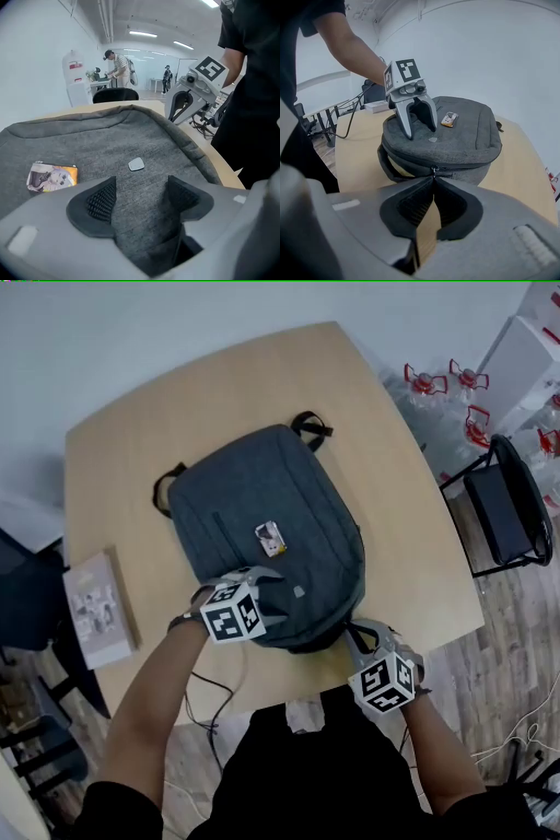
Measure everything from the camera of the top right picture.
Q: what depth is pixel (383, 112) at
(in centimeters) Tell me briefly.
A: The range from the camera to pixel (383, 112) is 44.6 centimeters.
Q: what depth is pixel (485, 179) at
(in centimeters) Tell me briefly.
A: The range from the camera to pixel (485, 179) is 14.0 centimeters.
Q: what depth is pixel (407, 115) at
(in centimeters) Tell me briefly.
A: The range from the camera to pixel (407, 115) is 19.6 centimeters.
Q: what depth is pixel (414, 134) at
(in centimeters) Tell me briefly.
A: The range from the camera to pixel (414, 134) is 20.9 centimeters.
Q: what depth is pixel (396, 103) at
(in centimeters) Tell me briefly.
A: The range from the camera to pixel (396, 103) is 18.6 centimeters.
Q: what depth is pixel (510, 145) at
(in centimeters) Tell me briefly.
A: The range from the camera to pixel (510, 145) is 21.2 centimeters.
